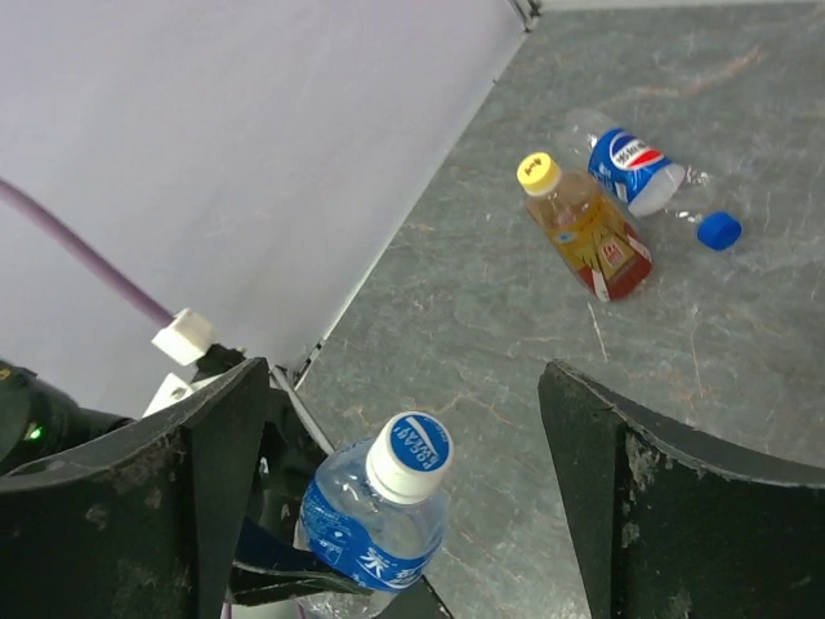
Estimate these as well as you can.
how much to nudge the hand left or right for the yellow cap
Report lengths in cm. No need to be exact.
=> Right by 11 centimetres.
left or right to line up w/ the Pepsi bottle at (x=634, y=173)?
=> Right.
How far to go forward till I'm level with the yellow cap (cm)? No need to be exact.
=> 25 centimetres.
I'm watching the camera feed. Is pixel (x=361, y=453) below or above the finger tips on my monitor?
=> Below.
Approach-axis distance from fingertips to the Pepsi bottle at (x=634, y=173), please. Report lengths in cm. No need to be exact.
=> 33 centimetres.
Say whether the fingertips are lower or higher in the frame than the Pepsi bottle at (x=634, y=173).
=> Lower.
